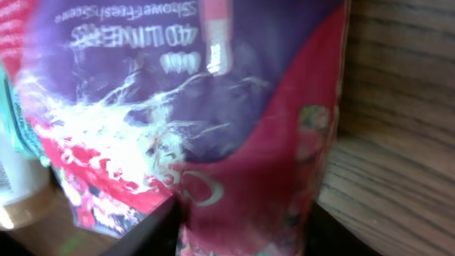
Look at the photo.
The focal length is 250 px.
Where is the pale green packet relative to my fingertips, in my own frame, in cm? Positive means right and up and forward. -13.0, +0.1, +5.4
